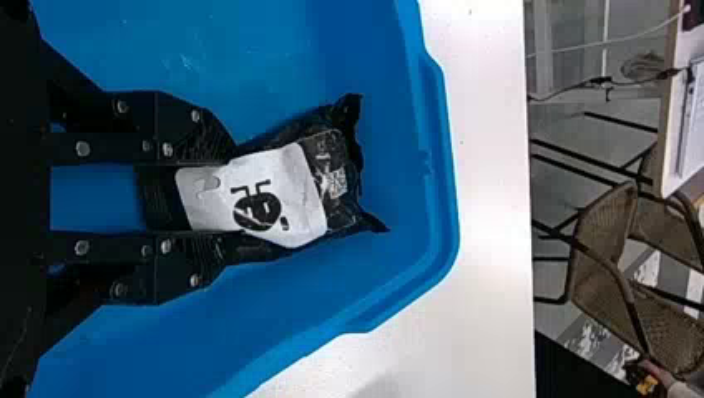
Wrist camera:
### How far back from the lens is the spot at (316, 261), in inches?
8.8in

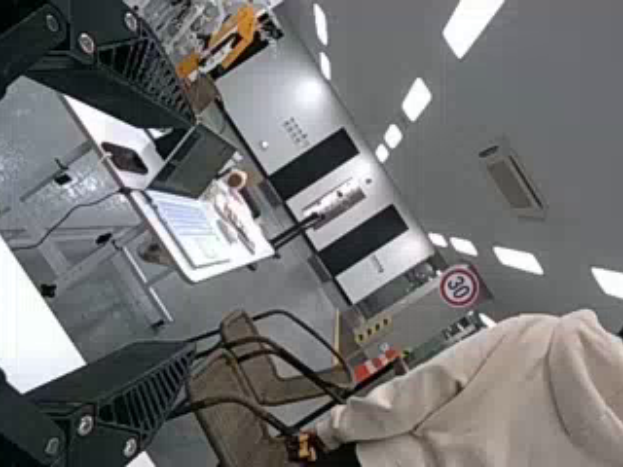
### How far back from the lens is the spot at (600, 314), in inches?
154.5in

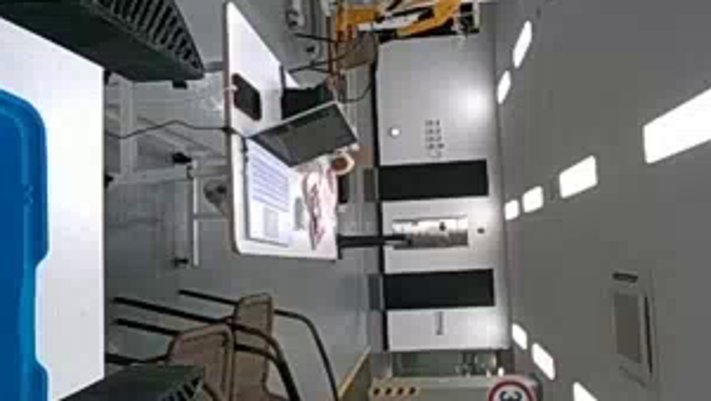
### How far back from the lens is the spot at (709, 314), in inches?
110.9in

